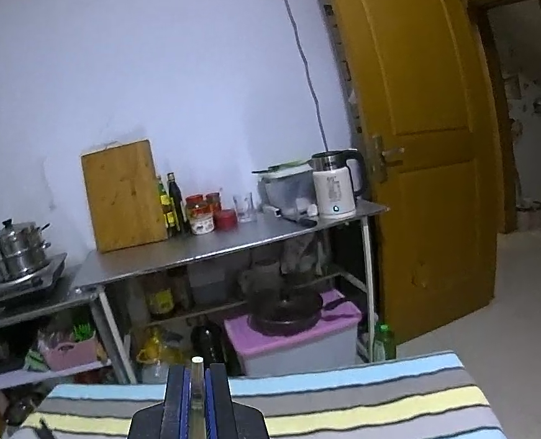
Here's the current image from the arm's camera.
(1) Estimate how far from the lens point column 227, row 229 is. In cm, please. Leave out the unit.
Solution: 154.1
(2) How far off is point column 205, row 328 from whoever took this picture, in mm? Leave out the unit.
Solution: 1657
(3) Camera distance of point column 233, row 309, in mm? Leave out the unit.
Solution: 1645
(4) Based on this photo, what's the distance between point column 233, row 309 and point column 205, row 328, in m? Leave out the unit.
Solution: 0.161
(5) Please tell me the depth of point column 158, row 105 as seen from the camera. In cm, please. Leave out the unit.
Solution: 157.5
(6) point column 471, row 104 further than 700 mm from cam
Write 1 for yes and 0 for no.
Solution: 1
